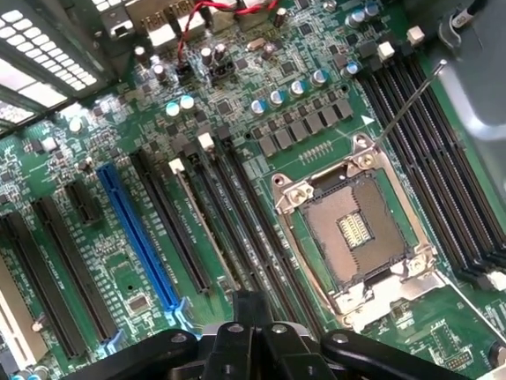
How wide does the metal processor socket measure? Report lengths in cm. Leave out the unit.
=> 7.7
